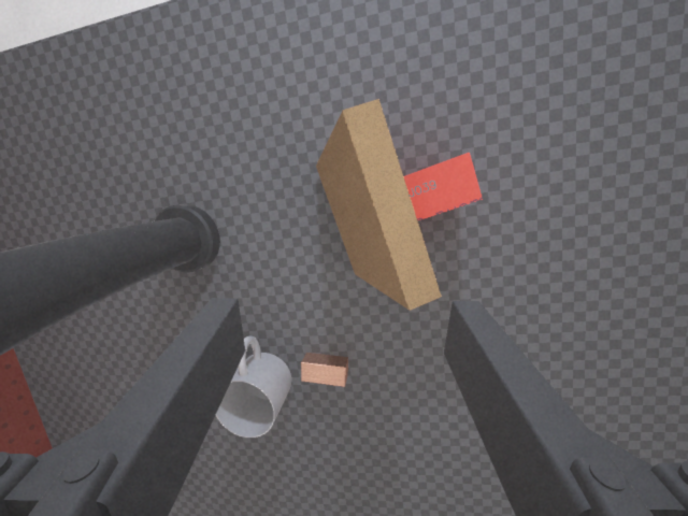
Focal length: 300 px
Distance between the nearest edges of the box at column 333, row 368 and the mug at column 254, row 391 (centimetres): 2.5cm
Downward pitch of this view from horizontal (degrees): 74°
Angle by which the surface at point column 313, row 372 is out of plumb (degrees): 90°
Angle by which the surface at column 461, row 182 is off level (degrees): 0°
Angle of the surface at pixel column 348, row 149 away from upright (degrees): 22°
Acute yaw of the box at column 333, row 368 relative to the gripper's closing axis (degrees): 1°
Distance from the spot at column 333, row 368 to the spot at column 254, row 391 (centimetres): 14.7cm
